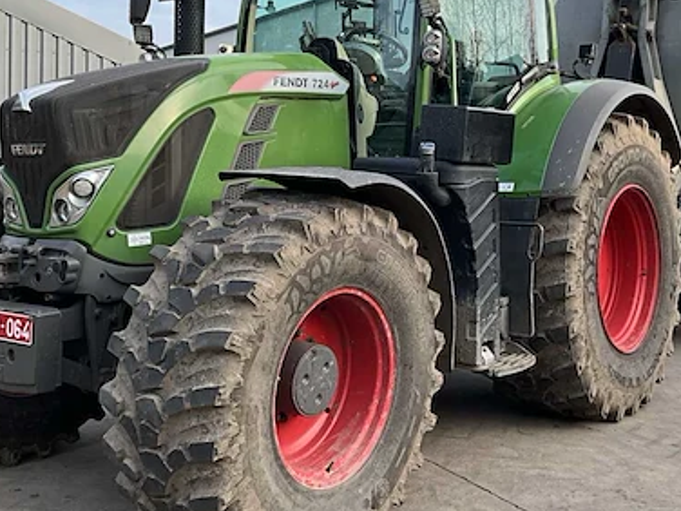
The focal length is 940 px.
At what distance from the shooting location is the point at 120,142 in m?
3.59

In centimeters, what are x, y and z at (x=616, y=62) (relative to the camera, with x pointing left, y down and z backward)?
(-229, -160, -766)

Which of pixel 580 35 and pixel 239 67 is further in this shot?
pixel 580 35

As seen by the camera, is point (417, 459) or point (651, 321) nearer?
point (417, 459)

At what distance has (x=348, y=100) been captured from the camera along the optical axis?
4.28 m

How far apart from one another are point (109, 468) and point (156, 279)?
1.65 metres

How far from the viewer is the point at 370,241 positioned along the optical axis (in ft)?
11.2

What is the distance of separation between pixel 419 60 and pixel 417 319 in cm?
139

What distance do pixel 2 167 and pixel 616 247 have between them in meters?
3.56

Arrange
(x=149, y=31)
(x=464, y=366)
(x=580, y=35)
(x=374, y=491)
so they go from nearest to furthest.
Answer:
1. (x=374, y=491)
2. (x=464, y=366)
3. (x=149, y=31)
4. (x=580, y=35)

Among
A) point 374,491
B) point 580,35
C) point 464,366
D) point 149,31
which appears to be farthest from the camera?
point 580,35

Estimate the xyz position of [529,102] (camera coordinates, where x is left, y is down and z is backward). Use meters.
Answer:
(-1.01, -0.81, -4.94)

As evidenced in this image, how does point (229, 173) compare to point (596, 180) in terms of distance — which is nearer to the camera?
point (229, 173)

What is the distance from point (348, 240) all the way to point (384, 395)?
68 centimetres

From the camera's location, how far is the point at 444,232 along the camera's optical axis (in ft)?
13.9

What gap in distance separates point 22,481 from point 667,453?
3.01m

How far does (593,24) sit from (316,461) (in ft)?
18.5

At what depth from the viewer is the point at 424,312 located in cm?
368

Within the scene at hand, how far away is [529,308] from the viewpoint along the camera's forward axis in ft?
14.9

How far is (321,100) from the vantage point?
4.11 meters

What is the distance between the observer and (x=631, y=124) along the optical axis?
5268mm

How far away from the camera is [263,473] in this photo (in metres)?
3.07

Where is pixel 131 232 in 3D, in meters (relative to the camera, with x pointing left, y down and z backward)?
(0.80, -0.09, -3.61)
